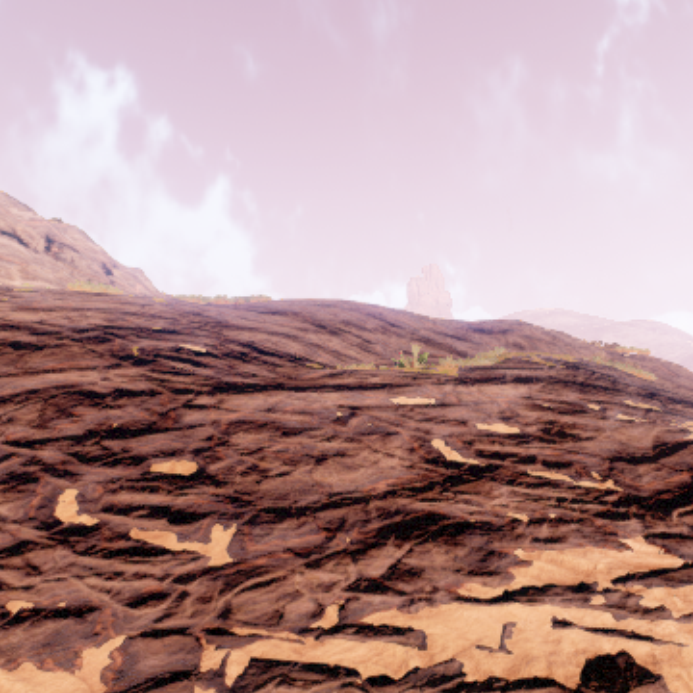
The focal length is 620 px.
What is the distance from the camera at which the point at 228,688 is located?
2.64 m

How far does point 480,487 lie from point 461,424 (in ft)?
4.66

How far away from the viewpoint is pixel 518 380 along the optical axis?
8071 millimetres

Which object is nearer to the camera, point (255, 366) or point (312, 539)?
point (312, 539)

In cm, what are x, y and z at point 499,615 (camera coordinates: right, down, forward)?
(77, 133, 300)

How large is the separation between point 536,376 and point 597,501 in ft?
13.3

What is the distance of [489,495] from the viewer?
4638mm

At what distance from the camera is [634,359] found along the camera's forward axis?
681 inches

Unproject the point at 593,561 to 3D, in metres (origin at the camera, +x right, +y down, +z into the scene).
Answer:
(1.45, 1.25, 3.44)

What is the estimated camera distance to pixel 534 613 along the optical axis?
2955 millimetres

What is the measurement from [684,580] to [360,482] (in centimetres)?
250

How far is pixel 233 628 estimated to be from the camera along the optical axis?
123 inches

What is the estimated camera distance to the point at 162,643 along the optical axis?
3.08 m

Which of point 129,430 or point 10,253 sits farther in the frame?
point 10,253

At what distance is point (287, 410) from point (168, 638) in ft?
11.4

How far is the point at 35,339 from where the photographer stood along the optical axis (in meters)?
8.80

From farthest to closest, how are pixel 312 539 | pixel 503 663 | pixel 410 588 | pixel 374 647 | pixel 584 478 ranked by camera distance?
pixel 584 478 → pixel 312 539 → pixel 410 588 → pixel 374 647 → pixel 503 663

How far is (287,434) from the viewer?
6002mm

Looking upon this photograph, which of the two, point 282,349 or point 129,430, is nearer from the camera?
point 129,430

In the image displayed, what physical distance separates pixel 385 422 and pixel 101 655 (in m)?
3.59

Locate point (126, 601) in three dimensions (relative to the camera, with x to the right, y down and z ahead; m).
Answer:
(-1.15, 1.37, 3.54)

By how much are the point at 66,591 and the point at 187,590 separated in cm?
68

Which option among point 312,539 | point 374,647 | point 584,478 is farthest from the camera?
point 584,478
